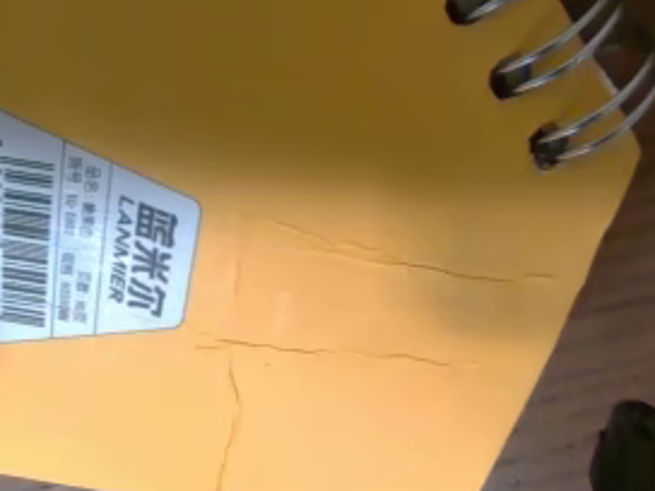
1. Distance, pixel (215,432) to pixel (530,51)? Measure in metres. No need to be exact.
About 0.06 m, straight-line.
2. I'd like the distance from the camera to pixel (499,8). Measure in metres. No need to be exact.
Looks like 0.07 m.
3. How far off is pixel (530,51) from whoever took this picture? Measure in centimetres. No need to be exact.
Approximately 8 cm.
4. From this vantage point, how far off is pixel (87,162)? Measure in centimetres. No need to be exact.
I'd estimate 7 cm.
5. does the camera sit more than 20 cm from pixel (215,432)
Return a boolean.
False
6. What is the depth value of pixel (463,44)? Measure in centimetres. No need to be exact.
It's roughly 7 cm from the lens.
